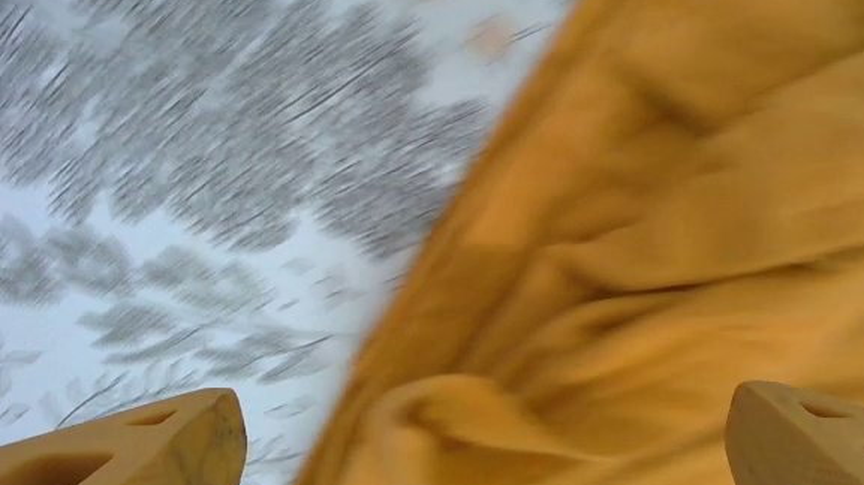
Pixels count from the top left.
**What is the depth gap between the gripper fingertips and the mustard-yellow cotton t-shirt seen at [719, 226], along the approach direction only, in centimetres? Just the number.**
7.9

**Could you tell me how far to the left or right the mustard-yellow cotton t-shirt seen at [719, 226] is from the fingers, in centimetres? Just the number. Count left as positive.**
-6.8

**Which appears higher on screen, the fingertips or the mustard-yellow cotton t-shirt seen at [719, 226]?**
the mustard-yellow cotton t-shirt seen at [719, 226]

